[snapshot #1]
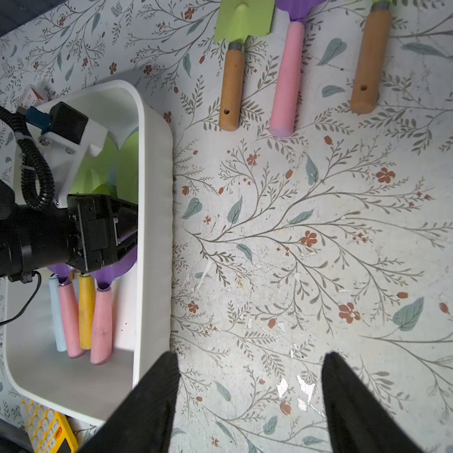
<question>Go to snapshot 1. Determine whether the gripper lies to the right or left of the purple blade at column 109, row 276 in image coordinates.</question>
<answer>right</answer>
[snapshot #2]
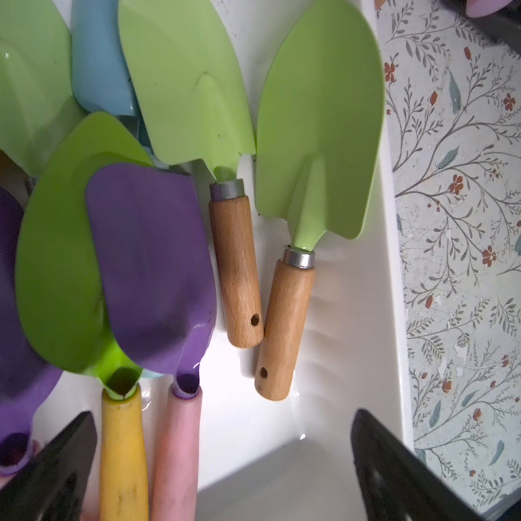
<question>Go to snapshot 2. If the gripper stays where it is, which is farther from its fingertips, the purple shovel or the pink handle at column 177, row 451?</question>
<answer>purple shovel</answer>
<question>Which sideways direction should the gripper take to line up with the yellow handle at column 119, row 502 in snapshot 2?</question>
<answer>left</answer>
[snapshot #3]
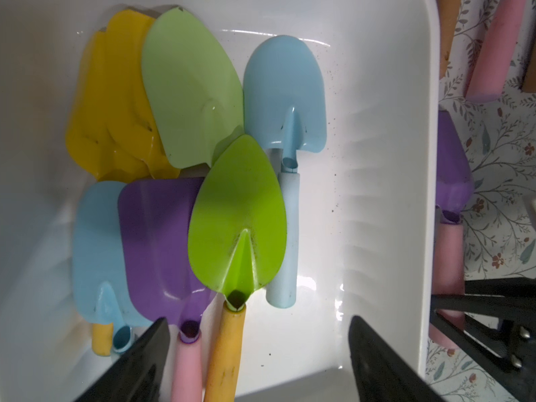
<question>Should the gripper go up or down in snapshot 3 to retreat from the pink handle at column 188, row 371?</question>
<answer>up</answer>
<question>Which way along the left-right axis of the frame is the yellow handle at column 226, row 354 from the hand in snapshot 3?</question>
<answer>left</answer>
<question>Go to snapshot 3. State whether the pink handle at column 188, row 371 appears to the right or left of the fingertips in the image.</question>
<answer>left</answer>
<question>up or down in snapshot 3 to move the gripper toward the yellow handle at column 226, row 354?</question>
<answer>down</answer>
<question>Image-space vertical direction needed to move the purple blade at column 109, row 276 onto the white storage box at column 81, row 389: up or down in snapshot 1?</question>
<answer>down</answer>
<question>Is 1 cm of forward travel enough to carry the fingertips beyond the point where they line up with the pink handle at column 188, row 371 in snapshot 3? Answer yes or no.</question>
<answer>no</answer>
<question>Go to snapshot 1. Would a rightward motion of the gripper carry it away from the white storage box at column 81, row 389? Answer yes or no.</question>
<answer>yes</answer>
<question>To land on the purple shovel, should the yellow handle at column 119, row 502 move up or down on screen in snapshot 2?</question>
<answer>up</answer>
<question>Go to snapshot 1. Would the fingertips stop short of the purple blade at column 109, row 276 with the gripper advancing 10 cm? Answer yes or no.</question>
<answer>yes</answer>
